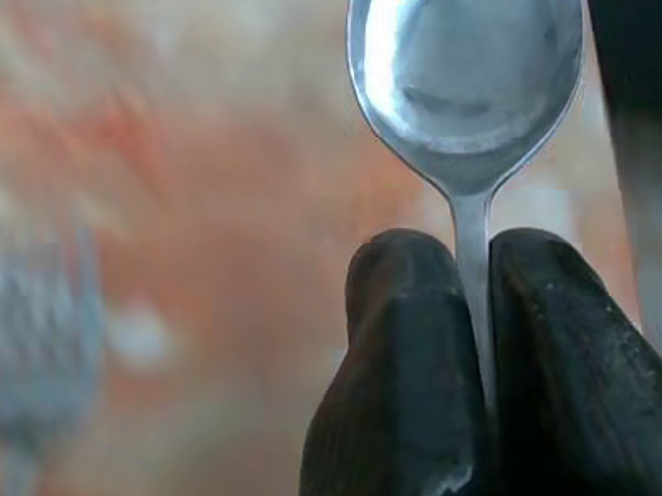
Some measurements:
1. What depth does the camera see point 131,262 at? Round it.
Roughly 7 inches.
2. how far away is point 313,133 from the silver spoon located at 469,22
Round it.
It comes to 5 inches.
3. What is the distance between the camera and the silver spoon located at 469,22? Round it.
Looks like 5 inches.
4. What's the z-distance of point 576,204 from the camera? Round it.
Maybe 8 inches.
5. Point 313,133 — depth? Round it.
The camera is 9 inches from point 313,133.
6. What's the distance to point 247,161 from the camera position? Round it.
It's about 9 inches away.
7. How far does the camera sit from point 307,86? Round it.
Roughly 10 inches.
